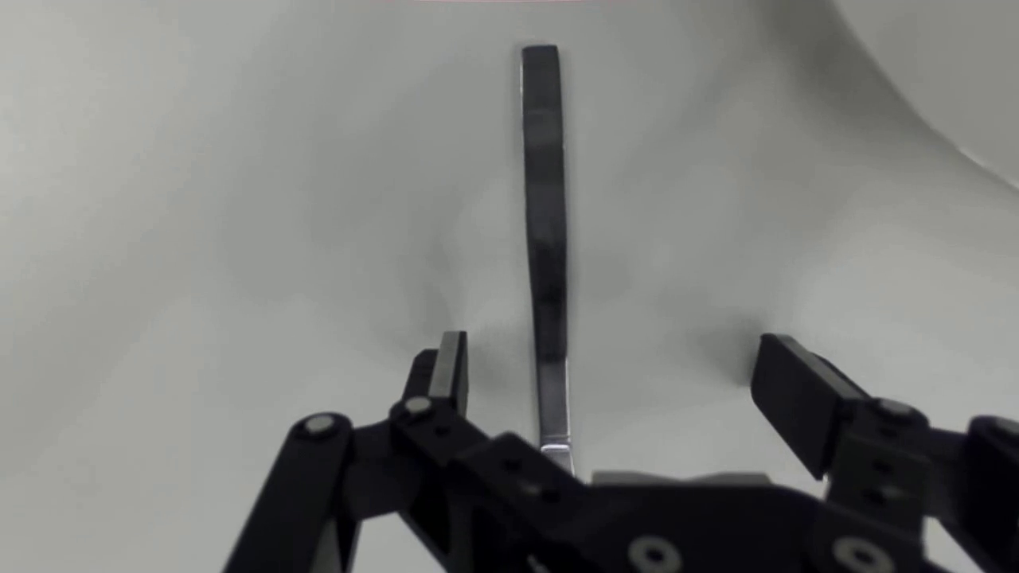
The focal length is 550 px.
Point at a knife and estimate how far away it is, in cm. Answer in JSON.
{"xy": [545, 198], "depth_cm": 15.0}
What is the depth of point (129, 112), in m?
0.150
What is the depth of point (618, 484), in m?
0.086
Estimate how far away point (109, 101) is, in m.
0.150
